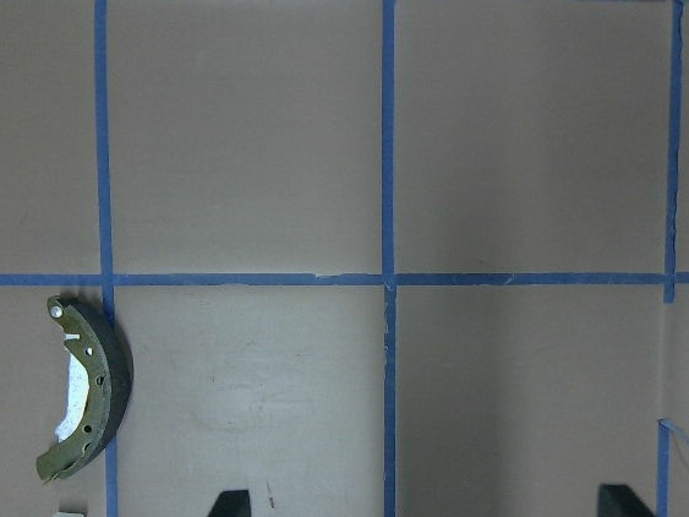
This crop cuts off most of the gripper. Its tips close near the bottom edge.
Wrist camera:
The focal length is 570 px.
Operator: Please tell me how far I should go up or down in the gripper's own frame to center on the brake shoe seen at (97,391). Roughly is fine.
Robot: Go 6cm down.
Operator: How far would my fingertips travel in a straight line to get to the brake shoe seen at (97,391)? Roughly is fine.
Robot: Distance is 40cm.
